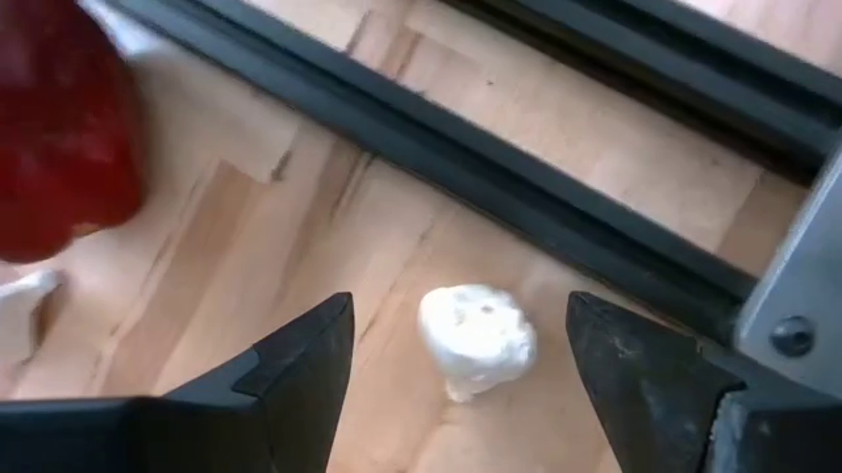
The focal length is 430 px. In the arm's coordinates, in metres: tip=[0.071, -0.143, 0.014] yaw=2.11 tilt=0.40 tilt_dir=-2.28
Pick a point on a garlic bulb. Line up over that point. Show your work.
Garlic bulb: pixel (476, 338)
Where the gripper would land: (472, 304)
Offset right in the picture ≈ 0.001 m
Offset up in the picture ≈ -0.010 m
Picture right, in the arm's axes = (cos(yaw), sin(yaw)) = (cos(2.11), sin(2.11)) = (-0.513, 0.858)
Picture up, in the arm's axes = (-sin(yaw), cos(yaw)) = (-0.858, -0.513)
Move = offset right × picture right + offset up × picture up = 0.001 × (-0.513, 0.858) + (-0.010) × (-0.858, -0.513) = (0.008, 0.006) m
Goal = tip + move = (0.071, -0.143) + (0.008, 0.006) = (0.079, -0.137) m
Distance to move = √(0.008² + 0.006²) = 0.010 m
Lined up before the move (within 0.02 m)? 0.010 < 0.02, so yes
